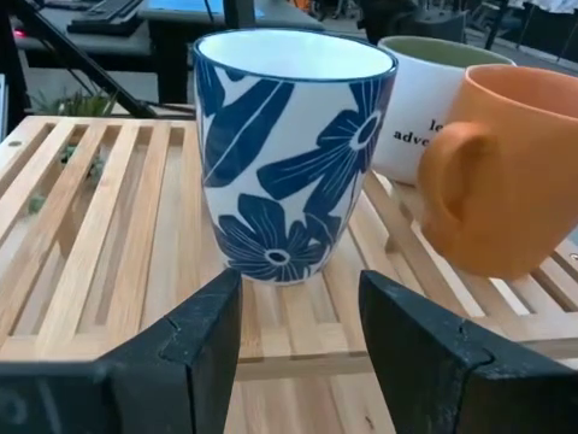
Operator: Suppose the camera faces due south. Is the orange mug near 537,169 on the west or east side of the blue-flowered white mug near 289,157?
Robot: west
Operator: If the image is rotated 180 degrees, which side of the blue-flowered white mug near 289,157 does the orange mug near 537,169 end up on: right or left?
Robot: left
